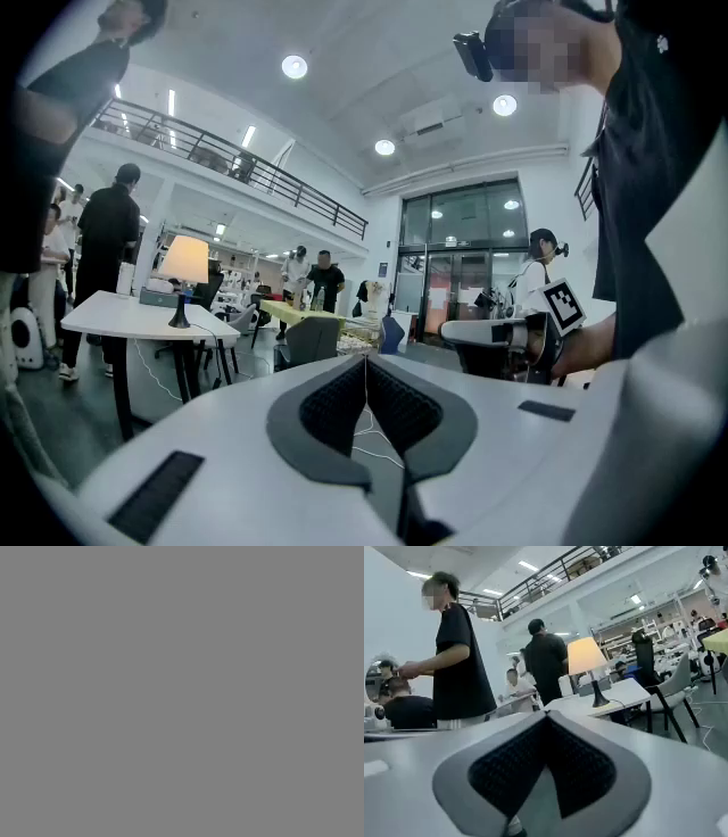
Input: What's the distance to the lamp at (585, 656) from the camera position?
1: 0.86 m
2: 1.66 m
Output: 1
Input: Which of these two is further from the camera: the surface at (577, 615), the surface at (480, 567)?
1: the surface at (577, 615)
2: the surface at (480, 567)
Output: 2
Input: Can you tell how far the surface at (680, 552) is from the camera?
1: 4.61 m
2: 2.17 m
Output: 2
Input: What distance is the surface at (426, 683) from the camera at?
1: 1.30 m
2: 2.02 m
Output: 2
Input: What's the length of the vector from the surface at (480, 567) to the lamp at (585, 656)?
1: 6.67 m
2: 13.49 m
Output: 1
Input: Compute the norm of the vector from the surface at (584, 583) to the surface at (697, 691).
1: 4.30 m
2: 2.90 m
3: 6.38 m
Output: 2
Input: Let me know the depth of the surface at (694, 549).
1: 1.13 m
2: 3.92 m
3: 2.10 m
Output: 3
